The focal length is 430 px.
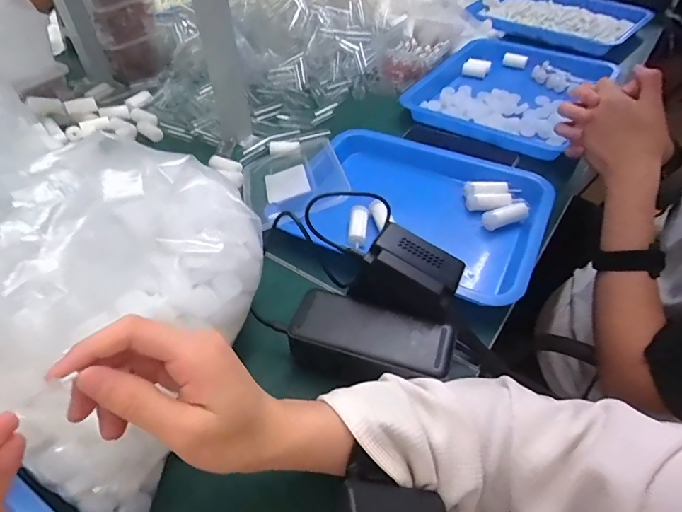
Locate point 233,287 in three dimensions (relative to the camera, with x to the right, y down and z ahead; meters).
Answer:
(-0.084, 0.025, 0.335)

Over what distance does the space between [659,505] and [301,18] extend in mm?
815

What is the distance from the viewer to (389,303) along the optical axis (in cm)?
36.8

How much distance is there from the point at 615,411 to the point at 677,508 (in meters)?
0.056

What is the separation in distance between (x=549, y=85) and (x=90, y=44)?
0.766m

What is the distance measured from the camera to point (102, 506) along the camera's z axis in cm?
27.5

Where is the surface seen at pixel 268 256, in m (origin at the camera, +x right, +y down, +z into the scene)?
(-0.079, 0.000, 0.466)

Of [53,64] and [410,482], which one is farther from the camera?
[53,64]

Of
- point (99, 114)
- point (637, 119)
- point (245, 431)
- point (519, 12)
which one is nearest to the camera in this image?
point (245, 431)

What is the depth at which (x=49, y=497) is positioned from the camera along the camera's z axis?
0.885 feet

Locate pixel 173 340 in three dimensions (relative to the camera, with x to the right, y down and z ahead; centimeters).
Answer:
(-8.8, 4.4, 22.5)

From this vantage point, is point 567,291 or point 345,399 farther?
point 567,291

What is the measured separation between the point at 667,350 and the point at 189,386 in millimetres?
465

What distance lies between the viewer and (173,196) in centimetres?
35.2

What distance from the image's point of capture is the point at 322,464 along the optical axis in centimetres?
26.2

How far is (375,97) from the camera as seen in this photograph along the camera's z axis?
696mm

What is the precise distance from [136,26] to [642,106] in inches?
31.03

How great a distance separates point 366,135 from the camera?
22.70 inches

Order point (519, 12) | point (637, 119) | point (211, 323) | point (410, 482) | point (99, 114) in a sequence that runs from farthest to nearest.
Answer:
1. point (519, 12)
2. point (99, 114)
3. point (637, 119)
4. point (211, 323)
5. point (410, 482)

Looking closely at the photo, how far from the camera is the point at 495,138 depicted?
0.584 metres

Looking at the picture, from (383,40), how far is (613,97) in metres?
0.472

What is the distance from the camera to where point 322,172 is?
501 millimetres
